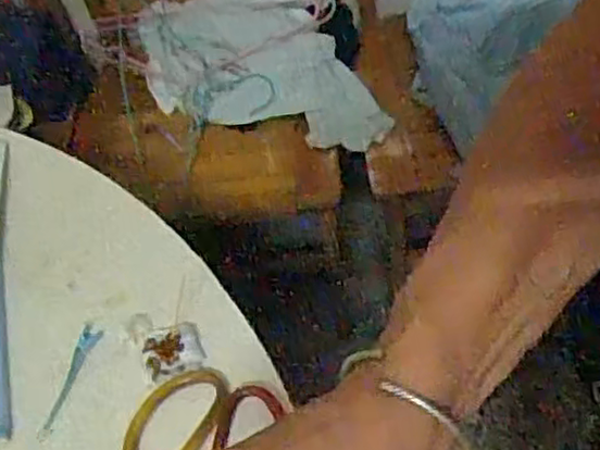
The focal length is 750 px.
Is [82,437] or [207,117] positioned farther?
[207,117]

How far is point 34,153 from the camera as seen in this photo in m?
0.65

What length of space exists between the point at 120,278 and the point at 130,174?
0.48 m

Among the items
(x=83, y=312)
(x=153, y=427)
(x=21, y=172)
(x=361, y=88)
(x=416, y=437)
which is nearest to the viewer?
(x=416, y=437)

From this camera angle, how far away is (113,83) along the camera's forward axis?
111.5cm

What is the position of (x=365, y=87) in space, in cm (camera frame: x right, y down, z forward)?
(9.0, -18.8, 103.2)

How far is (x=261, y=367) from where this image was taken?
52.3 centimetres

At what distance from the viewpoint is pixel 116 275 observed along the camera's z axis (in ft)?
1.90

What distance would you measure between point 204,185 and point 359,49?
28.5 centimetres

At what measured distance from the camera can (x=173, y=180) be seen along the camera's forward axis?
1.06m

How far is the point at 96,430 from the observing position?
0.51 meters

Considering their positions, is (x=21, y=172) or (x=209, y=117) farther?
(x=209, y=117)

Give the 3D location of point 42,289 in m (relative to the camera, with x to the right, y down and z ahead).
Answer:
(-0.198, 0.050, 0.574)

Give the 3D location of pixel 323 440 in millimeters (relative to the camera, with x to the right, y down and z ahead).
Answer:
(8, 76, 267)

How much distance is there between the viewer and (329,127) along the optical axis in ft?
3.34

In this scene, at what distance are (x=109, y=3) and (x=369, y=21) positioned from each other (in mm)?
384

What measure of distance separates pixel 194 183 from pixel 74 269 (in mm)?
487

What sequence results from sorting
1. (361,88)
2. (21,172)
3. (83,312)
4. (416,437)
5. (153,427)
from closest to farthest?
(416,437) → (153,427) → (83,312) → (21,172) → (361,88)

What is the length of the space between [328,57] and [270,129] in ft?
0.42

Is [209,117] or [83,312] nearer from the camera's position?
[83,312]

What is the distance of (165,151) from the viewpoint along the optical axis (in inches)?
41.25

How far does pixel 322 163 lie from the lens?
102.3cm

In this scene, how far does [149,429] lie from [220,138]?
603 mm
